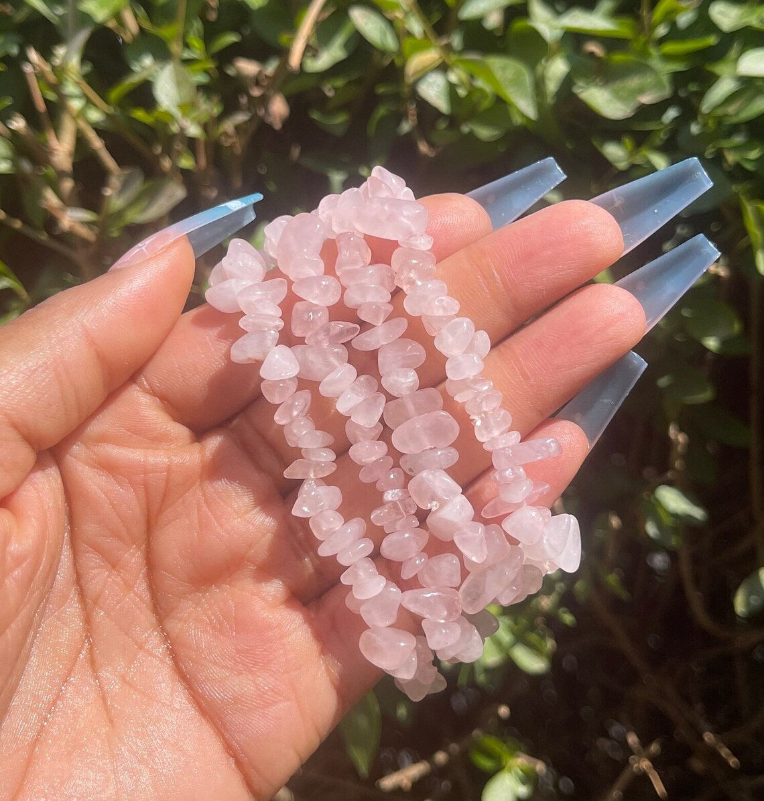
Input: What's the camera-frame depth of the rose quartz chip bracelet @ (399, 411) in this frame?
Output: roughly 19.5 centimetres
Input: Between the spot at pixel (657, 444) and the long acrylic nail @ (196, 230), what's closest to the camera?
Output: the long acrylic nail @ (196, 230)
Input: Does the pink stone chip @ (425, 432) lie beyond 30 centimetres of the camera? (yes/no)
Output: no
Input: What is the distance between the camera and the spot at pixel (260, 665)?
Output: roughly 19.3 centimetres
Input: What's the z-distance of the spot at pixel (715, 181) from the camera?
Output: roughly 19.6 centimetres
